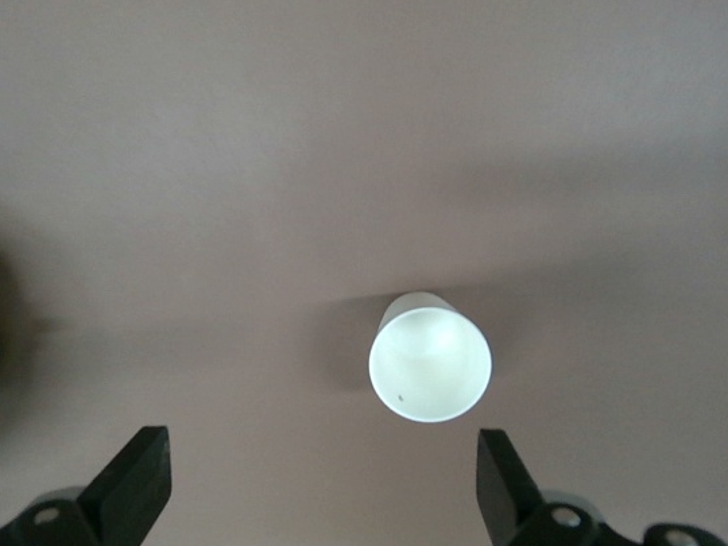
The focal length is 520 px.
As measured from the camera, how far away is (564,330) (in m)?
0.417

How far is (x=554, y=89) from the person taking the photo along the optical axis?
0.378 meters

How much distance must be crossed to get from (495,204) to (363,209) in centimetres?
10.0

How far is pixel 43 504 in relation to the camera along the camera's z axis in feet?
0.357

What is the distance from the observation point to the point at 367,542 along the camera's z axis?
46.1cm

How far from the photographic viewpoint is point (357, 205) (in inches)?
15.67

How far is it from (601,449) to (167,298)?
1.239ft

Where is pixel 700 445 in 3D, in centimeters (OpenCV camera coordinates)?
(27.9, 14.3, 43.7)

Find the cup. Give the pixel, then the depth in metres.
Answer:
(428,360), 0.413 metres

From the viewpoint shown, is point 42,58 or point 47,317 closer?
point 42,58

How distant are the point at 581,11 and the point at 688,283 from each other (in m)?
0.221

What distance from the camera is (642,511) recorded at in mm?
451

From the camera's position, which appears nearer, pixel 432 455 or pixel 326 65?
pixel 326 65

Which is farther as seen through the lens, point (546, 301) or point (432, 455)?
point (432, 455)

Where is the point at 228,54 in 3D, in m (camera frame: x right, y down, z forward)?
(-0.099, -0.160, 0.375)

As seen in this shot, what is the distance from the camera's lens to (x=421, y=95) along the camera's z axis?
380mm

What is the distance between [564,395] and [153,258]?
34.9 centimetres

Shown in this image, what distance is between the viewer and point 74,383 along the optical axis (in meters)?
0.432
